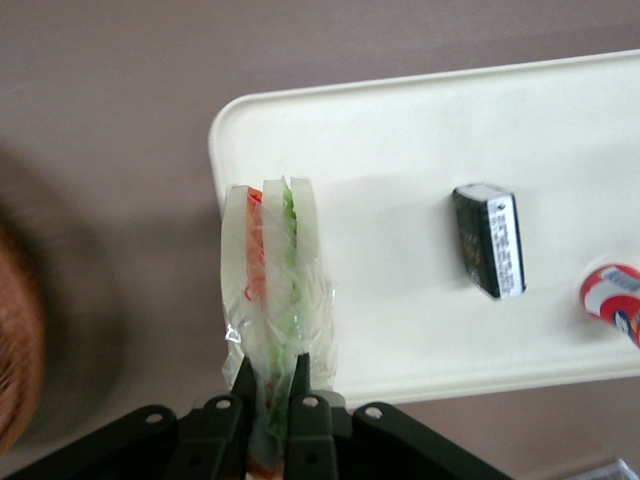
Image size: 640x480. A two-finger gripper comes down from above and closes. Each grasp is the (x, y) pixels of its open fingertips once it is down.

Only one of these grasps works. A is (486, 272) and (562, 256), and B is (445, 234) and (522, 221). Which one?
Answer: B

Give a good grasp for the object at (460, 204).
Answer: [[451, 256], [519, 213]]

